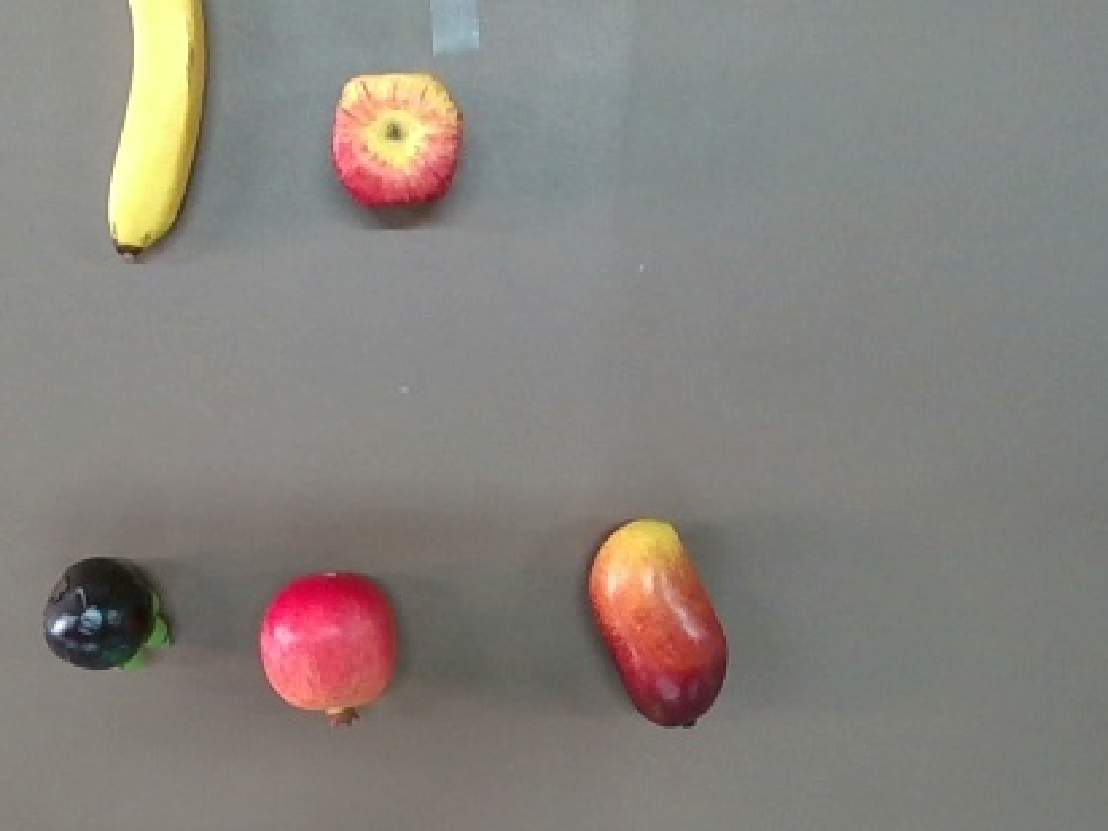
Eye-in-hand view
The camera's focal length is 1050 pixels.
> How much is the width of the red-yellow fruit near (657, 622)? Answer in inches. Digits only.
2
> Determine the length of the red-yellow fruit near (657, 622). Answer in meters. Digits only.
0.11
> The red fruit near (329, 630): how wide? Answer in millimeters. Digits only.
73
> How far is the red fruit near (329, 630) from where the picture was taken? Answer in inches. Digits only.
22
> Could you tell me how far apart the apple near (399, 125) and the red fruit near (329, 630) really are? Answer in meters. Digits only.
0.26
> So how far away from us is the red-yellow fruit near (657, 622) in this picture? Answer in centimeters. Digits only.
56
